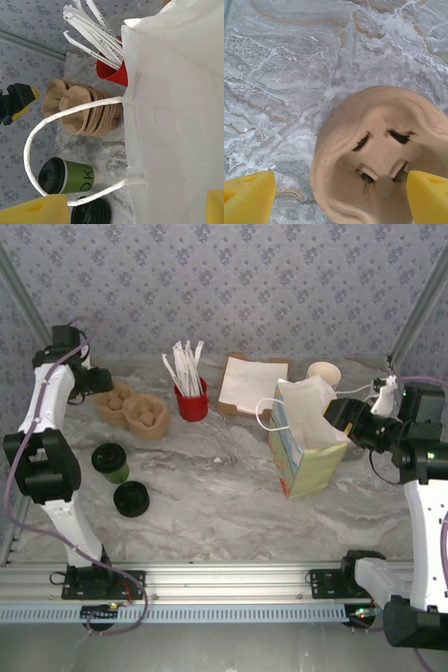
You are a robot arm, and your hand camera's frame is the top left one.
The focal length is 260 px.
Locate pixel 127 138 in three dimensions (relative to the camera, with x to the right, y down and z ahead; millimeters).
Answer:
(12, 21, 204)

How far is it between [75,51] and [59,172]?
0.497 metres

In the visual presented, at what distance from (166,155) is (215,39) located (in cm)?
14.1

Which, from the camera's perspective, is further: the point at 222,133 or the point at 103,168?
the point at 103,168

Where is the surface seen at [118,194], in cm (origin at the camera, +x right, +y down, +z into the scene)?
(1.7, 18.6, 59.5)

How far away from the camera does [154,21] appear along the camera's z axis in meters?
0.224

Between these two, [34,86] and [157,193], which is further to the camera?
[34,86]

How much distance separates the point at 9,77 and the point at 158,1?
22.56 inches

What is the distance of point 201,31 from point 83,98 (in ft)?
1.293

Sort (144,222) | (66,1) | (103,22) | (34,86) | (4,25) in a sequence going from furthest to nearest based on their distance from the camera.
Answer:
(34,86), (4,25), (66,1), (103,22), (144,222)

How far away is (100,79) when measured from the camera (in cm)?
76.4

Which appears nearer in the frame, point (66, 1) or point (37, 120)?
point (66, 1)

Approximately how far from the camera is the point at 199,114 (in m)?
0.263

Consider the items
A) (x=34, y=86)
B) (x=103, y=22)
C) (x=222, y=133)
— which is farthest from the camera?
(x=34, y=86)

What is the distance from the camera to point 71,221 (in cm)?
61.7

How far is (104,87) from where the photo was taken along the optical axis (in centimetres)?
73.8

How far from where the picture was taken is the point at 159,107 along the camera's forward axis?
0.761 feet

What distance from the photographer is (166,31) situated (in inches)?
9.53

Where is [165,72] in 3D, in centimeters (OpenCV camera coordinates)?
(5.3, -3.9, 25.3)

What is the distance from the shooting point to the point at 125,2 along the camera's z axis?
2.408 feet

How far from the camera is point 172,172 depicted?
0.212 meters

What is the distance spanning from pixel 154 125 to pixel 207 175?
0.236 feet

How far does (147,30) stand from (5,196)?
2.593 ft
